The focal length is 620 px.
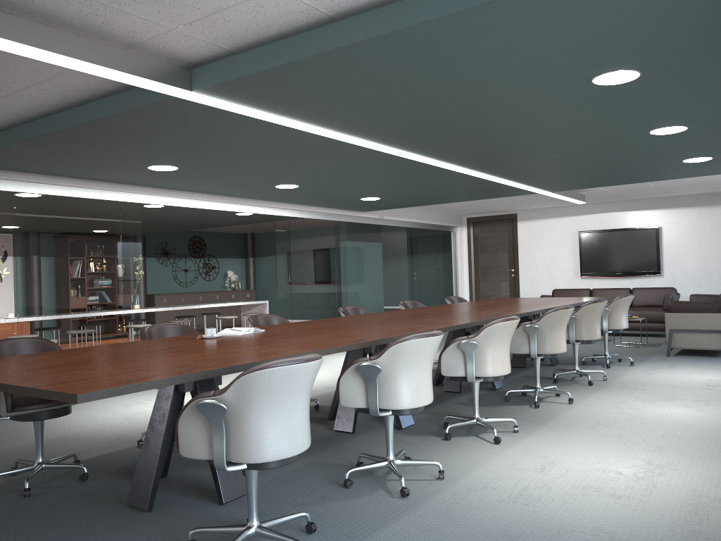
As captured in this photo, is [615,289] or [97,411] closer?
[97,411]

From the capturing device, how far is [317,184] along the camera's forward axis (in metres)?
6.63

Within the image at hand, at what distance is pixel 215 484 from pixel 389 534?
2.93 feet

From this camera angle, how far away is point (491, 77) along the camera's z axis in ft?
10.4

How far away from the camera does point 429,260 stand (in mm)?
11446

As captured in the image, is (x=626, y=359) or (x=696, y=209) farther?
(x=696, y=209)

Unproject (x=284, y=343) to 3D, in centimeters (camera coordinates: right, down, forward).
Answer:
(-40, 38, 327)

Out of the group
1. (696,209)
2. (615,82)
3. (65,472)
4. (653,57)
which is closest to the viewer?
(653,57)

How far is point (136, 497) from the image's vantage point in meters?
2.89

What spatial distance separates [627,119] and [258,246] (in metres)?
12.3

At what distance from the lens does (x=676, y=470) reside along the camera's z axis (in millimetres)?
3186

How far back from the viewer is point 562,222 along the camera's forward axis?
11310 millimetres

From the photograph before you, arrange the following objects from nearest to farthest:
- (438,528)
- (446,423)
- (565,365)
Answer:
(438,528) → (446,423) → (565,365)

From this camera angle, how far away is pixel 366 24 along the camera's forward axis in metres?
2.61

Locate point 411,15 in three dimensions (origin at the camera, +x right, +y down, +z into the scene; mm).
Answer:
(203, -1012, 2482)

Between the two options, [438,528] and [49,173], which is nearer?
[438,528]

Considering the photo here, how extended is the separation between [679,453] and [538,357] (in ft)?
4.73

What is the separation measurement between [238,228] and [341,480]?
37.4 ft

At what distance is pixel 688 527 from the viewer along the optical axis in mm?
2487

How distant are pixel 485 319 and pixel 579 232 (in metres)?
7.24

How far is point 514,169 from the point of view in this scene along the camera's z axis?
19.8ft

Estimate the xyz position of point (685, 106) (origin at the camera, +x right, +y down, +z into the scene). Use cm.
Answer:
(202, -102, 388)

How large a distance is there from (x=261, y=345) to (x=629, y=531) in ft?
6.07
